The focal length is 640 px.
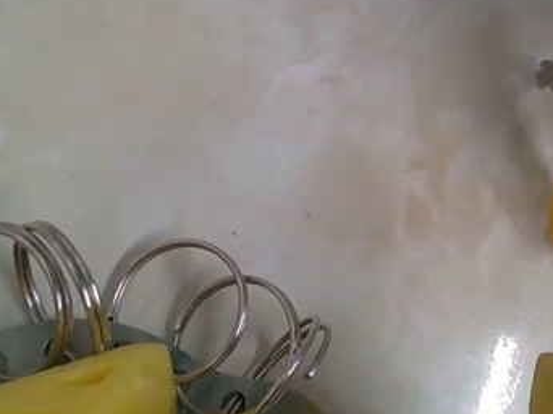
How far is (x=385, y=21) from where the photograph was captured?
142 millimetres

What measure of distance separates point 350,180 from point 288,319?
3.0cm

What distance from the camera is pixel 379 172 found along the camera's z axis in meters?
0.130

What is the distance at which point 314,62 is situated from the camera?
0.438 ft

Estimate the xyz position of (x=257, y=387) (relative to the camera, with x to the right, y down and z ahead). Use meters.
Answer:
(-0.003, 0.030, 0.110)

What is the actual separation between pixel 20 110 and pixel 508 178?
0.100 metres

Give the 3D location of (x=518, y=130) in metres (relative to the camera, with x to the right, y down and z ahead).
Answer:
(0.057, -0.018, 0.144)

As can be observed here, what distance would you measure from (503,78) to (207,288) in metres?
0.087

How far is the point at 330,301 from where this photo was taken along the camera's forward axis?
119mm

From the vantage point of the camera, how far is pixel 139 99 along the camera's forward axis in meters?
0.120

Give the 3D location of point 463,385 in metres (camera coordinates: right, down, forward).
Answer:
(0.036, 0.034, 0.121)

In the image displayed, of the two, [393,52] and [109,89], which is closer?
[109,89]

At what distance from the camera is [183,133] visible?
0.395ft

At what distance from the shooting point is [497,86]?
0.480 feet

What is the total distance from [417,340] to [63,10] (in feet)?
0.299

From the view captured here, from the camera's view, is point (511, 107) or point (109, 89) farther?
point (511, 107)

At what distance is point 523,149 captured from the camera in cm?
14.3

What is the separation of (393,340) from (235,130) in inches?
1.96

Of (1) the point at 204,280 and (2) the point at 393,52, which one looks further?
(2) the point at 393,52

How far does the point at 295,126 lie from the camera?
12.7 cm
